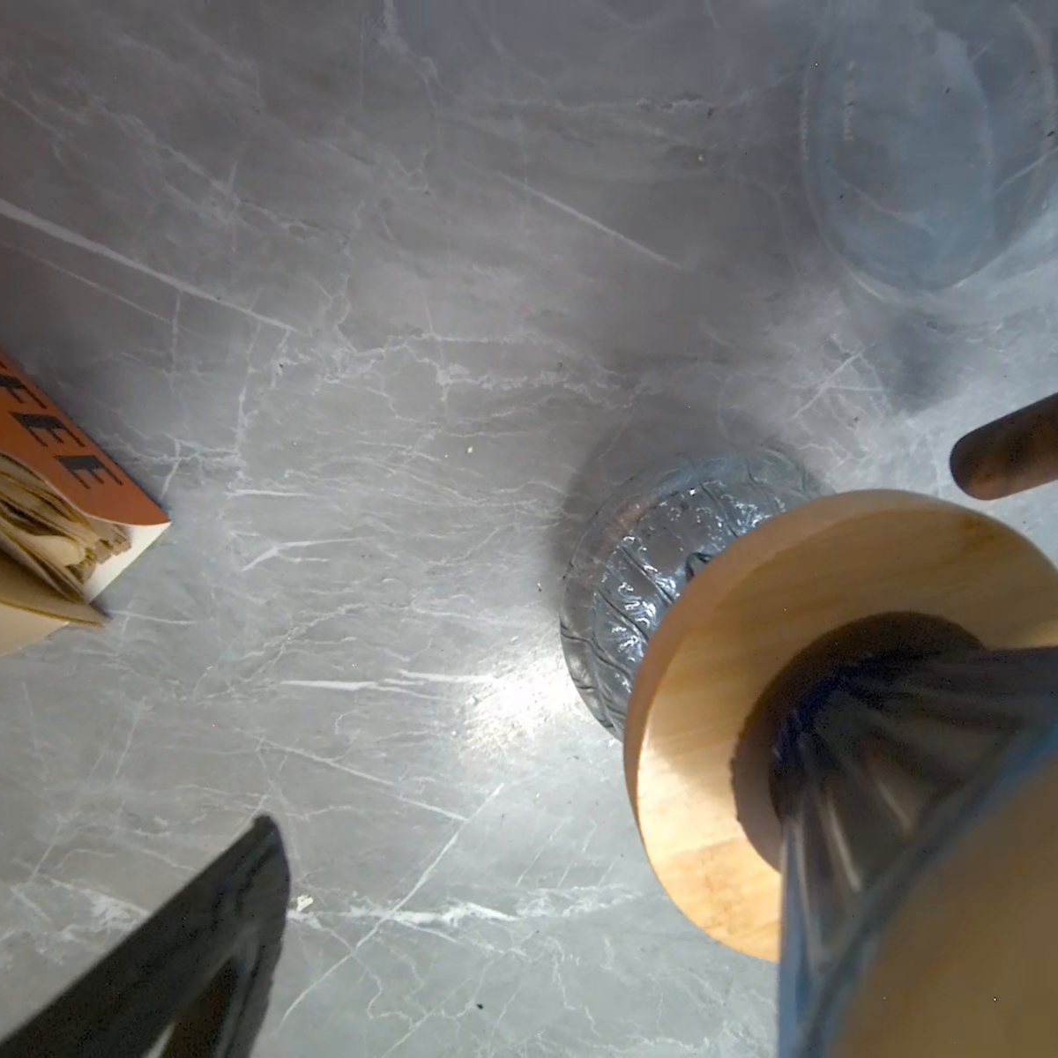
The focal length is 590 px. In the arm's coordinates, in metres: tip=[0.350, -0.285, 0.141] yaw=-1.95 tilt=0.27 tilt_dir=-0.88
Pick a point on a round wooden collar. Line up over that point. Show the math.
Round wooden collar: pixel (860, 556)
Spot straight below the gripper: (524, 583)
Gap right in the image ≈ 0.057 m
Gap up in the image ≈ 0.039 m
Image right, in the arm's axes = (cos(yaw), sin(yaw)) = (cos(-1.95), sin(-1.95)) = (-0.370, -0.929)
Image up, in the arm's axes = (-sin(yaw), cos(yaw)) = (0.929, -0.370)
Move = gap right × image right + gap up × image up = 0.057 × (-0.370, -0.929) + 0.039 × (0.929, -0.370) = (0.015, -0.067) m
Target = tip + move = (0.350, -0.285) + (0.015, -0.067) = (0.365, -0.352) m
Length of the move = √(0.015² + (-0.067)²) = 0.069 m
Lined up to begin with (within 0.02 m)? 0.069 ≥ 0.02, so no
